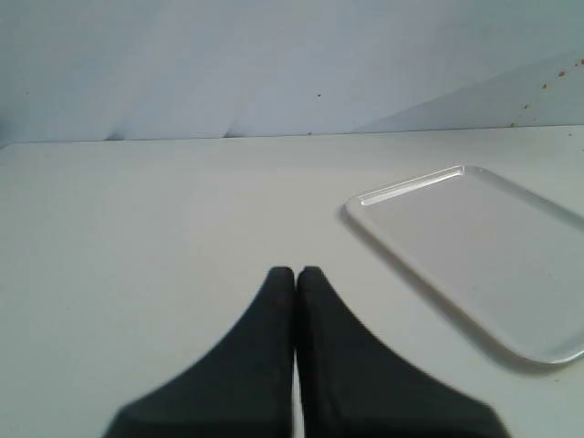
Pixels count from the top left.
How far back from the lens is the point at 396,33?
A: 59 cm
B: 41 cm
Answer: A
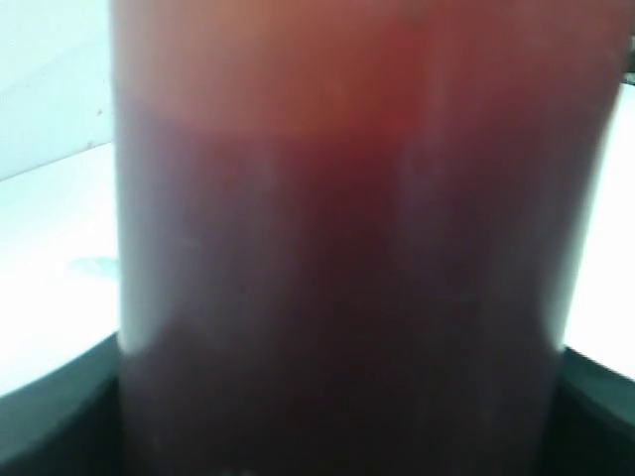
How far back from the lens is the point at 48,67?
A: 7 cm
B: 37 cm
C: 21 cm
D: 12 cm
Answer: B
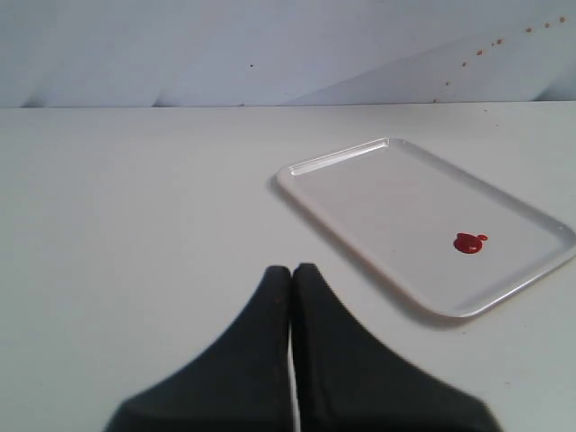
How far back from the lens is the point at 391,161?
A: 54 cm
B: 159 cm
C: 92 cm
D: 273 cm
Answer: A
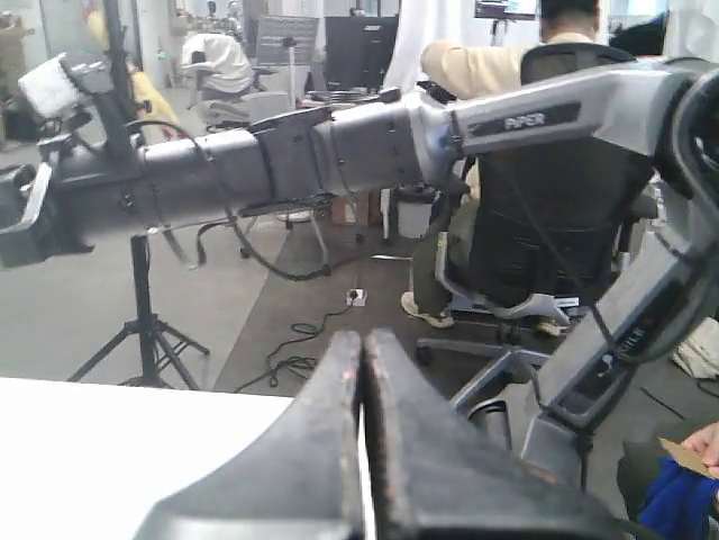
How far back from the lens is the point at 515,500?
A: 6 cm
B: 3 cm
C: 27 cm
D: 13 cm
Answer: A
